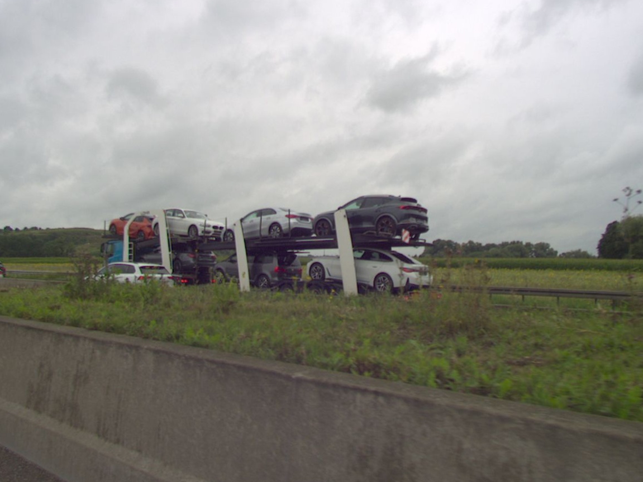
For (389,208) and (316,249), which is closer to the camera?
(389,208)

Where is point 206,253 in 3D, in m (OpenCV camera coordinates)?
(-5.22, 0.55, 25.02)

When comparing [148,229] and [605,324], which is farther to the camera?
[148,229]

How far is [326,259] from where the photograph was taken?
2010 cm

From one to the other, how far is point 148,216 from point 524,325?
24504 millimetres

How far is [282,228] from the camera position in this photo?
70.4 ft

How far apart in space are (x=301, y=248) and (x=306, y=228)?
8.28 feet

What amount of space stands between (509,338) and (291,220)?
57.9 feet

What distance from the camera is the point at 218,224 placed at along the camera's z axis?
24.5m

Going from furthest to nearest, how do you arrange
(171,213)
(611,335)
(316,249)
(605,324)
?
(171,213) → (316,249) → (605,324) → (611,335)

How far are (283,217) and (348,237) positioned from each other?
3.52m

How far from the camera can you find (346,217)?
19.5 metres

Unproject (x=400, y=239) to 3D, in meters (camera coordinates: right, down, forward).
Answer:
(2.49, -0.05, 17.81)

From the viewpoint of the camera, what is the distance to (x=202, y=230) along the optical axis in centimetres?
2439

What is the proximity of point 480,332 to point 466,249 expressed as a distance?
1.96 ft

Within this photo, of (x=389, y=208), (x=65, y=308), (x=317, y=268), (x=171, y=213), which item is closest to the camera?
(x=65, y=308)

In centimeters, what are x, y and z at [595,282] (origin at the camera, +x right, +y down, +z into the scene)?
(2435, 361, 5089)

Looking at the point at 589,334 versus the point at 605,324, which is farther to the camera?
the point at 605,324

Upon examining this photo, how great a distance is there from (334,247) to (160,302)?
1620cm

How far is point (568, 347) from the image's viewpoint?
3497mm

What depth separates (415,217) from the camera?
18.0 m

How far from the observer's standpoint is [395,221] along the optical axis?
18.2 metres

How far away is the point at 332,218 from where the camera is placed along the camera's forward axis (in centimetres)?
2006
